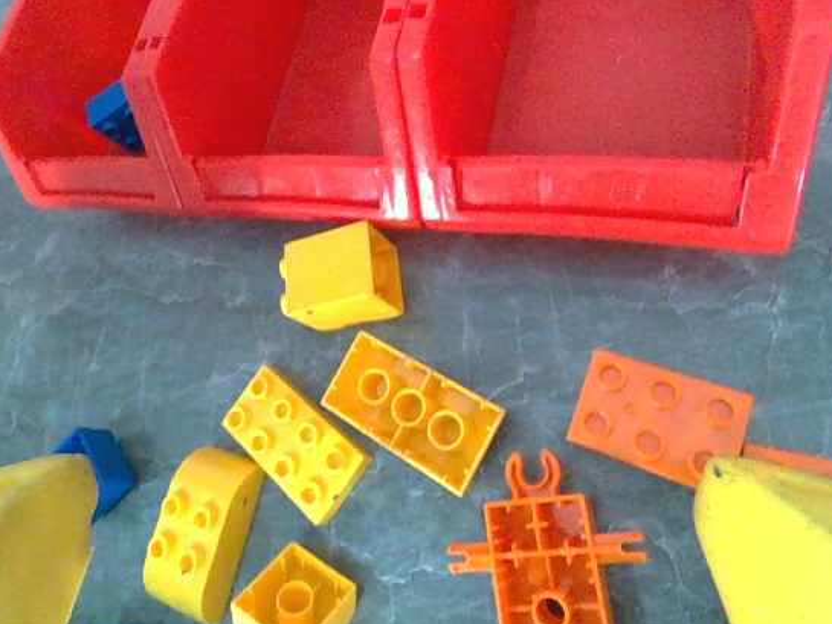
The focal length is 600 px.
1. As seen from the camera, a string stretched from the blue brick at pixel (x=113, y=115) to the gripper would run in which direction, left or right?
right
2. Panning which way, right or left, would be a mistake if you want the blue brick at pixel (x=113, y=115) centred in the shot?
right
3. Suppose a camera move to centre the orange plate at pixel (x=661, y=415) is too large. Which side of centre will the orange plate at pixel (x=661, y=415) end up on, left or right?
left
